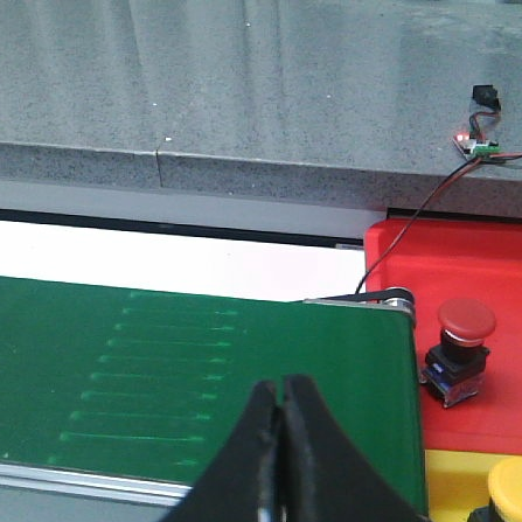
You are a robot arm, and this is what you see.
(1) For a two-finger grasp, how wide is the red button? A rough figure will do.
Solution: ~4 cm
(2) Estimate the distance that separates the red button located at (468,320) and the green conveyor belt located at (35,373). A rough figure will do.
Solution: ~28 cm
